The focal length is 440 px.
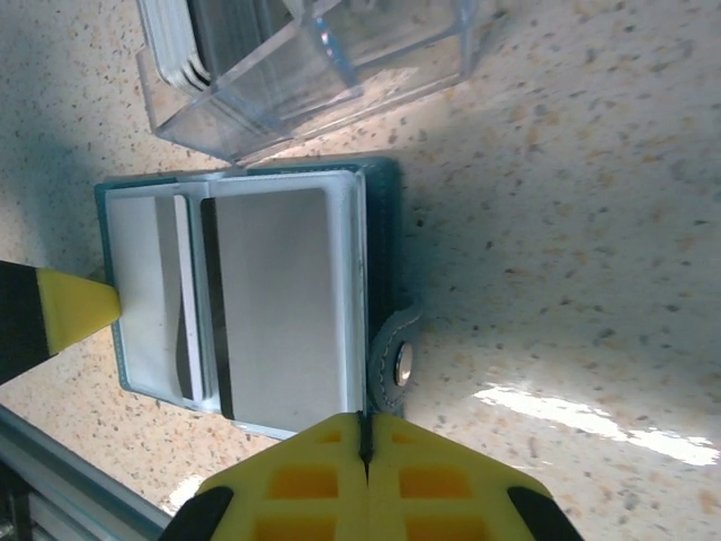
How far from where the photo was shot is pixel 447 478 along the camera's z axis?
70mm

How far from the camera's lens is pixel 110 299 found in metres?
0.198

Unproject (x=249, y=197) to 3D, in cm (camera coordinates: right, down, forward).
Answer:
(-3.8, -2.6, 14.9)

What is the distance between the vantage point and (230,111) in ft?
0.375

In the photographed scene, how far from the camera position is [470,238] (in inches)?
5.03

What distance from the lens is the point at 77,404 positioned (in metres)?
0.264

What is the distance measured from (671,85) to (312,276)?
10.5 centimetres

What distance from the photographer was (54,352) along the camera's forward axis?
6.81 inches

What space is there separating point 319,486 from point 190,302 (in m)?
0.123

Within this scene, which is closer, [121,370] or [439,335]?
[439,335]

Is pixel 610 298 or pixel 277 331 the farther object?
pixel 277 331

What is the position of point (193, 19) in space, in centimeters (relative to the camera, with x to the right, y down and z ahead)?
(-3.7, -5.6, 9.6)

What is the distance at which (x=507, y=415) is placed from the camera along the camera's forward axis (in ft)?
0.427

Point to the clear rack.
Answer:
[372,55]

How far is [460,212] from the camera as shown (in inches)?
5.04

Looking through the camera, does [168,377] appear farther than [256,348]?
Yes

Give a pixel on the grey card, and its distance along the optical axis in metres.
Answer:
(282, 304), 0.149 metres

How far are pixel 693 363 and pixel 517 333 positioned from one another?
0.041m

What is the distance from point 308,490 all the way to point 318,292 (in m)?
0.077
